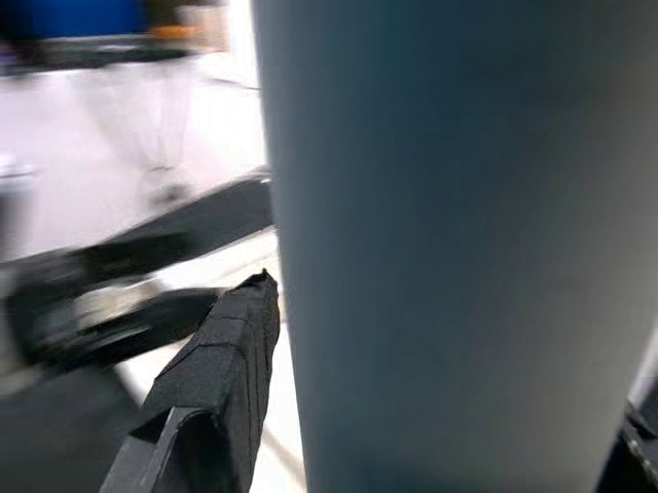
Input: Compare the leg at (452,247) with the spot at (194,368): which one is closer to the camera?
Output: The leg at (452,247), I think.
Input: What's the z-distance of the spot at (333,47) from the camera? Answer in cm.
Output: Estimated at 3 centimetres.
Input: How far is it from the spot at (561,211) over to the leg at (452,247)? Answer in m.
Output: Roughly 0.01 metres.
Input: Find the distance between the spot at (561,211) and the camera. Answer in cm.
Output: Roughly 4 centimetres.
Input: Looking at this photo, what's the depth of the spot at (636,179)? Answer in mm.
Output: Close to 36 millimetres.
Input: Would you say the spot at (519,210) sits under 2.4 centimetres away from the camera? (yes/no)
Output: no
